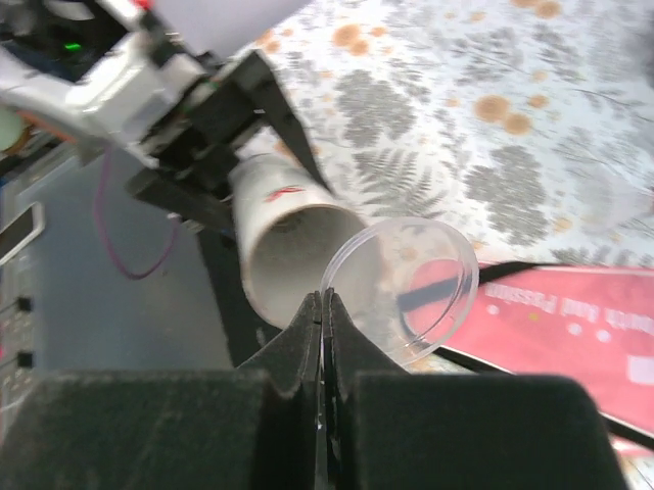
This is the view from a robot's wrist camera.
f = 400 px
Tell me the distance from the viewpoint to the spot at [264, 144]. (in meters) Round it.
Roughly 0.64 m
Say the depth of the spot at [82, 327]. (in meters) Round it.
Roughly 0.68 m
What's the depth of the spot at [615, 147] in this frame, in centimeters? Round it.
Roughly 45 cm
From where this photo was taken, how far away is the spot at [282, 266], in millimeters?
Roughly 215 mm
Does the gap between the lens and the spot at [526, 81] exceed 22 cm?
Yes
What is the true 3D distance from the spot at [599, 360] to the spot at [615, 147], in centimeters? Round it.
Roughly 24 cm
